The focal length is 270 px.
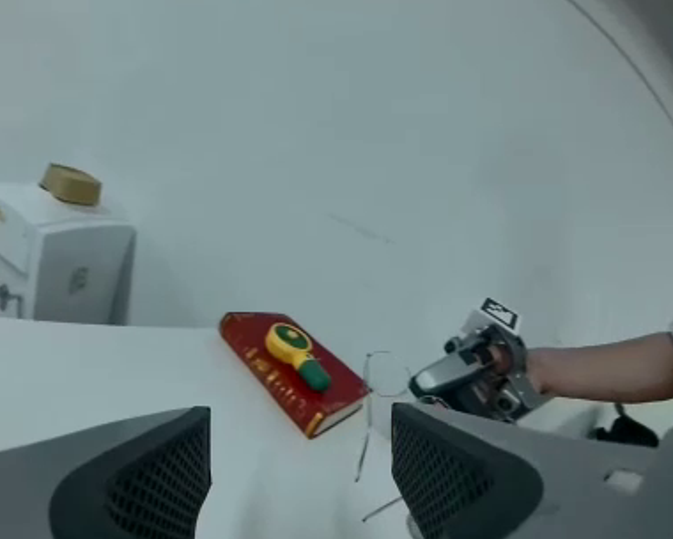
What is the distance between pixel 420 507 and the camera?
0.070 meters

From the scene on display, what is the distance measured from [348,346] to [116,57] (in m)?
1.053

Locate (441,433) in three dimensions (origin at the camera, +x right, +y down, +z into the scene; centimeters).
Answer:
(3.0, 4.5, 6.6)

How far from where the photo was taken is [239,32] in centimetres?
53.0

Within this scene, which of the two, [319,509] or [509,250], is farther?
[509,250]

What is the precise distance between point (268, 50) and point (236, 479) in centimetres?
84.1

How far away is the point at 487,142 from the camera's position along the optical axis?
623 mm

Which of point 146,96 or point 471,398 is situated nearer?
point 471,398

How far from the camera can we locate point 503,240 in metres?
0.664

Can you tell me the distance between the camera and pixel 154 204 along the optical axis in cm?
58.7

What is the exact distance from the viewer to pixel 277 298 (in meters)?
0.644

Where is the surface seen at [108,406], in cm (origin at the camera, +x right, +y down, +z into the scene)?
(-25.6, 15.8, 22.2)

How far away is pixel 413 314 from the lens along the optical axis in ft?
2.208

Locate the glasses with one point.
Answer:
(363, 447)

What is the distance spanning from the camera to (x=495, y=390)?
0.287 metres

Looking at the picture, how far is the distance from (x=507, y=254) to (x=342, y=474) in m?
0.656

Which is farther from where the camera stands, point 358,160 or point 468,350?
point 358,160

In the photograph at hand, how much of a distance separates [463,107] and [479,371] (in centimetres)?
64.0
